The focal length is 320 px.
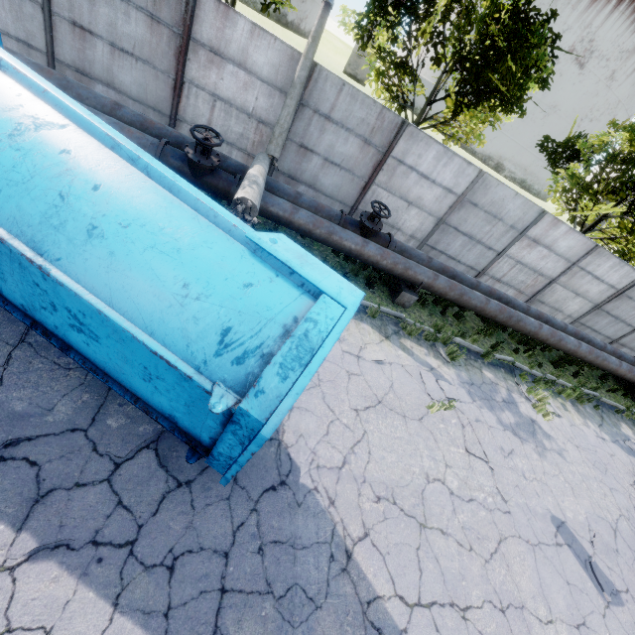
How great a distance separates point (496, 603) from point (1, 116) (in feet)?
28.1

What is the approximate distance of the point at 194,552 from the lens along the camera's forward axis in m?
3.57

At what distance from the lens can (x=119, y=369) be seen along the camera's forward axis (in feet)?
11.5

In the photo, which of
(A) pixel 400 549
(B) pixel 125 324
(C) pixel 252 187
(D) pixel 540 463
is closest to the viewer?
(B) pixel 125 324

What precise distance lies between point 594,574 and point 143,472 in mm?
8191

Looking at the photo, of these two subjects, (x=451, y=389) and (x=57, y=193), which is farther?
(x=451, y=389)

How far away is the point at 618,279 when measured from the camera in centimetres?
1266

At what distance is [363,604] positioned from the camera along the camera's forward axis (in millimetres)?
3984

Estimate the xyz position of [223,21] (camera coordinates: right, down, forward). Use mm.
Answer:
(-2191, -6920, 7418)

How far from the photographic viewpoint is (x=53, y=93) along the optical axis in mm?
3186

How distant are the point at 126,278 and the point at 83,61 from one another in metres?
8.89

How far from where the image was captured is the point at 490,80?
12062 mm

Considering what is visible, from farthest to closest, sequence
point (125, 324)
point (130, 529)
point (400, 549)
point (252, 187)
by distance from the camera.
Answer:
1. point (252, 187)
2. point (400, 549)
3. point (130, 529)
4. point (125, 324)

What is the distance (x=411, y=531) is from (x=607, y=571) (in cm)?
480

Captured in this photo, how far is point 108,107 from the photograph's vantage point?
687 centimetres

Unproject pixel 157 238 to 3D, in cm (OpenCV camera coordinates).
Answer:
(-145, -72, 288)

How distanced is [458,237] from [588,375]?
8189mm

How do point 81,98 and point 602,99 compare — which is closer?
point 81,98

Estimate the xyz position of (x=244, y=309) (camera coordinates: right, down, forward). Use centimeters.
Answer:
(-65, -8, 284)

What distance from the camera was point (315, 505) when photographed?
4.51m

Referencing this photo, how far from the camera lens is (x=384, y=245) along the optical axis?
9.18 metres

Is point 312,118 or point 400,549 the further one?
point 312,118

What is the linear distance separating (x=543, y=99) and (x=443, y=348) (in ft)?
253
